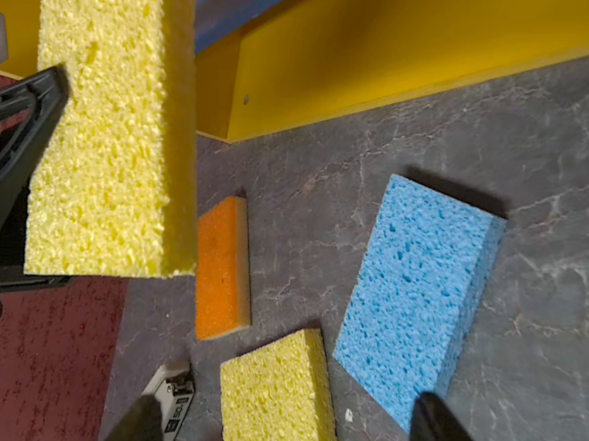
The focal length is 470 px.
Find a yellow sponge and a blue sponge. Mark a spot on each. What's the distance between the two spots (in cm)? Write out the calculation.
Yellow sponge: at (113, 219), depth ~ 15.4 cm
Blue sponge: at (428, 260), depth ~ 26.7 cm
Gap across the image ~ 14.5 cm
Depth gap = 26.7 - 15.4 = 11.3 cm
Total distance = sqrt(gap across the image**2 + depth gap**2) = sqrt(14.5**2 + 11.3**2) = 18.4 cm
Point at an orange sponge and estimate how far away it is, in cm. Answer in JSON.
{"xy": [224, 242], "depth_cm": 44.3}
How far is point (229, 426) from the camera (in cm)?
38.1
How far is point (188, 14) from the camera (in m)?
0.16
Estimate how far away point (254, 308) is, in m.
0.42
